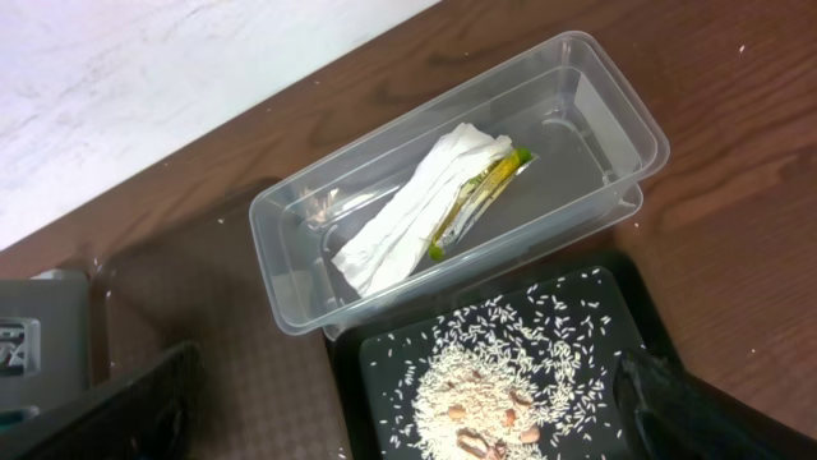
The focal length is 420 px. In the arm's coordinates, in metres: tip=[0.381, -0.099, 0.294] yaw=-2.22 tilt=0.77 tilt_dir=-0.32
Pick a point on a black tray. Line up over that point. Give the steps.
Black tray: pixel (367, 381)
Spot straight below the gripper: (507, 361)
Error right in the picture ≈ -0.133 m
Error up in the picture ≈ -0.020 m
Picture right, in the arm's axes = (cos(yaw), sin(yaw)) = (cos(-2.22), sin(-2.22)) = (-0.605, -0.797)
Picture up, in the arm's axes = (-sin(yaw), cos(yaw)) = (0.797, -0.605)
Move = error right × picture right + error up × picture up = -0.133 × (-0.605, -0.797) + (-0.020) × (0.797, -0.605) = (0.065, 0.118) m
Goal = tip + move = (0.381, -0.099) + (0.065, 0.118) = (0.446, 0.019) m
Length of the move = √(0.065² + 0.118²) = 0.135 m
Lined up before the move (within 0.02 m)? 0.135 ≥ 0.02, so no
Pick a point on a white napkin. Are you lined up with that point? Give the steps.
White napkin: pixel (375, 261)
Spot straight below the gripper: (507, 361)
Error right in the picture ≈ -0.119 m
Error up in the picture ≈ 0.093 m
Picture right, in the arm's axes = (cos(yaw), sin(yaw)) = (cos(-2.22), sin(-2.22)) = (-0.605, -0.797)
Picture up, in the arm's axes = (-sin(yaw), cos(yaw)) = (0.797, -0.605)
Move = error right × picture right + error up × picture up = -0.119 × (-0.605, -0.797) + 0.093 × (0.797, -0.605) = (0.146, 0.039) m
Goal = tip + move = (0.381, -0.099) + (0.146, 0.039) = (0.527, -0.060) m
Length of the move = √(0.146² + 0.039²) = 0.151 m
Lined up (within 0.02 m)? 0.151 ≥ 0.02, so no
